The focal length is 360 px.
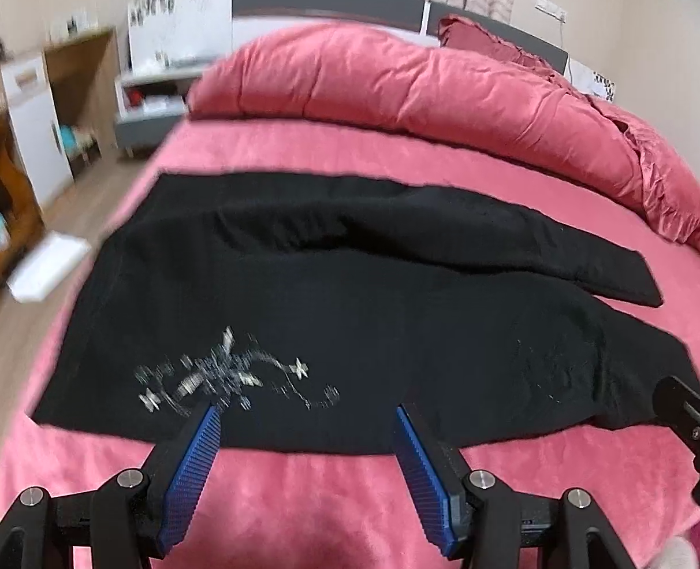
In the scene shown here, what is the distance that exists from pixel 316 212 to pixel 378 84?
43.1cm

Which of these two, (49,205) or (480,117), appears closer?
(480,117)

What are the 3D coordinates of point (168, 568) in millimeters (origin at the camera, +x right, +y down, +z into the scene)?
(-113, 186, 154)

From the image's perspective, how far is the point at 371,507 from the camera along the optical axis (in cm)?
21.5

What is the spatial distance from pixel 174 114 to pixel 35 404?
1533 millimetres

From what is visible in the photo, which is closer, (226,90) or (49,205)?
(226,90)

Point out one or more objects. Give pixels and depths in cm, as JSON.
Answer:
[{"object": "pink bed", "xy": [324, 516], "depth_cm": 20.6}]

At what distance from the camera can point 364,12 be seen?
1401mm

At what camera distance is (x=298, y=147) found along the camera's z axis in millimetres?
585

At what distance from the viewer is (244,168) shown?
49.8 cm

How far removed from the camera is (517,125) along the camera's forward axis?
65.4 cm

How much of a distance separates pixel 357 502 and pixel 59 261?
50.94 inches

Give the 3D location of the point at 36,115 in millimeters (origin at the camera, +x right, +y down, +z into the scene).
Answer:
(-1186, -718, 860)

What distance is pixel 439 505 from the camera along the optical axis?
0.224ft

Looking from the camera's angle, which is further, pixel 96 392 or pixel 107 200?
pixel 107 200

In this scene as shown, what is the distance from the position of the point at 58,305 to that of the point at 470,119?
4.027 feet

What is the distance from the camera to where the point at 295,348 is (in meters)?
0.288

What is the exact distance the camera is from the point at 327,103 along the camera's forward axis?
0.642 meters
